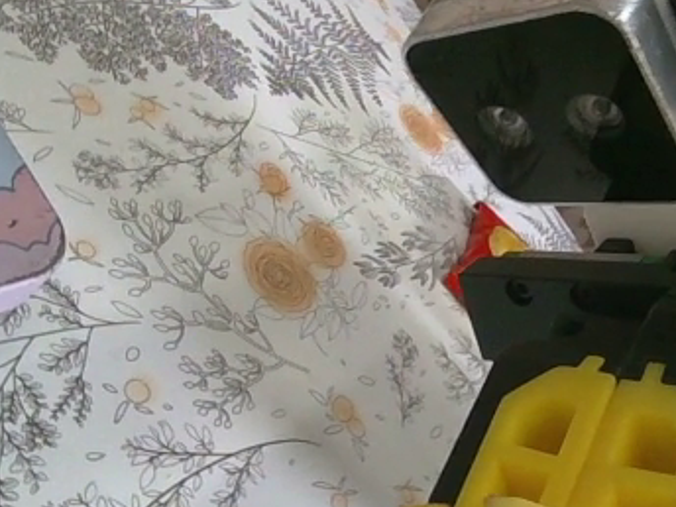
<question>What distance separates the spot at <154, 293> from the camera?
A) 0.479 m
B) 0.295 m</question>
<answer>B</answer>
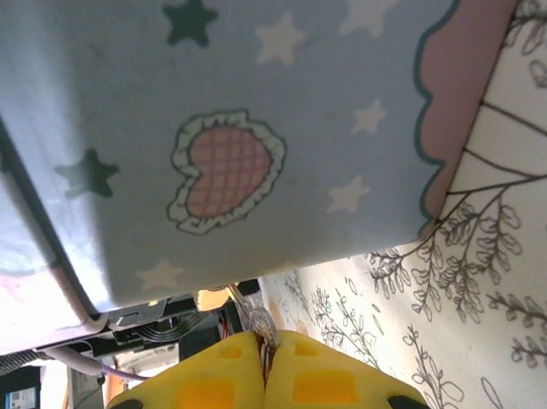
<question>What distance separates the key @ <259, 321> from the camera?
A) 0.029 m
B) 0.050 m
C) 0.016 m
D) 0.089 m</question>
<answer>D</answer>
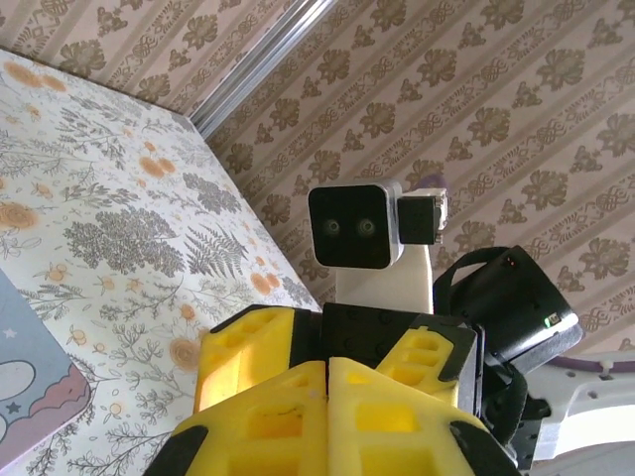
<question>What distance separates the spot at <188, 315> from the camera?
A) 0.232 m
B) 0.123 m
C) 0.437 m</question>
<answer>C</answer>
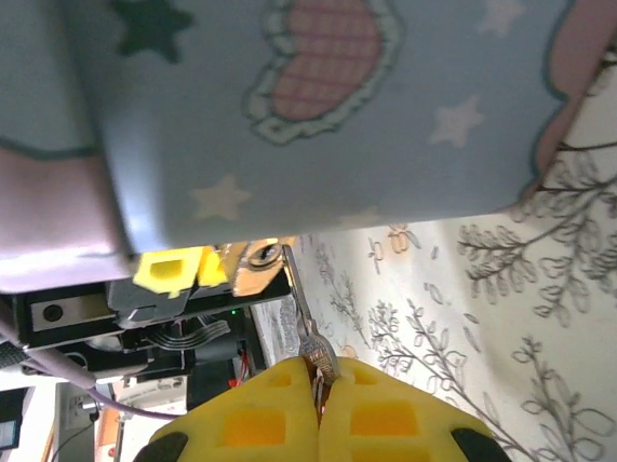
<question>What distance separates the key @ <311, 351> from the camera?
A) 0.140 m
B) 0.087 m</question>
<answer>B</answer>
